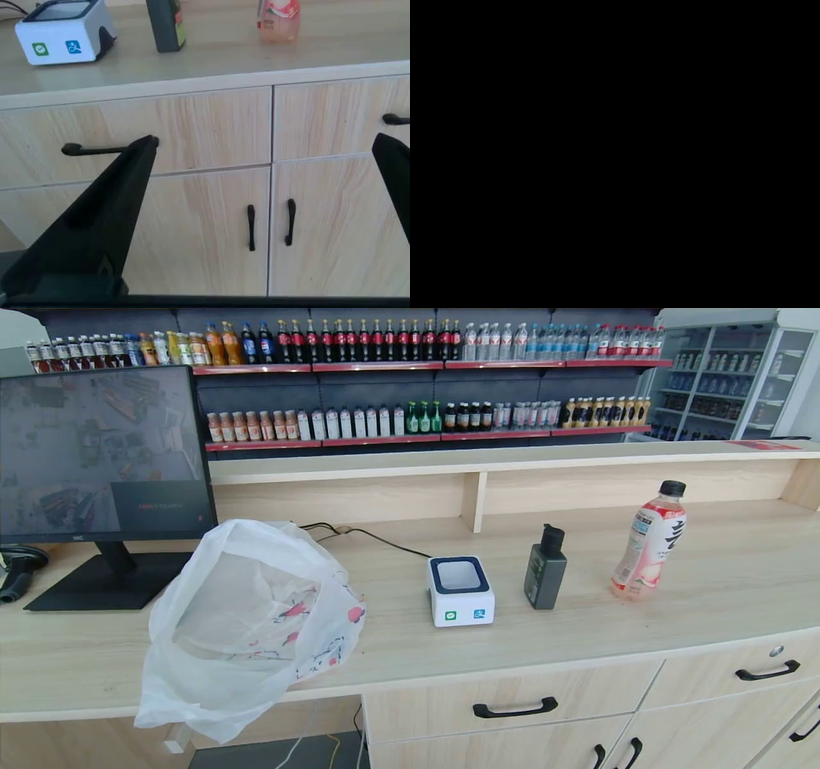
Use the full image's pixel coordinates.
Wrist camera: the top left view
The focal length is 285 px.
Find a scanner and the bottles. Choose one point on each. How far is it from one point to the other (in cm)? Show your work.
Scanner: pixel (62, 29), depth ≈ 37.6 cm
Bottles: pixel (165, 24), depth ≈ 39.8 cm
Gap in the image plane ≈ 13.2 cm
Depth gap = 39.8 − 37.6 = 2.2 cm
Distance = √(gap in the image plane² + depth gap²) = √(13.2² + 2.2²) = 13.4 cm
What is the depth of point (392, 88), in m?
0.37
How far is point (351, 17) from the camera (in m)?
0.49
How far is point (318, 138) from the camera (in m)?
0.41
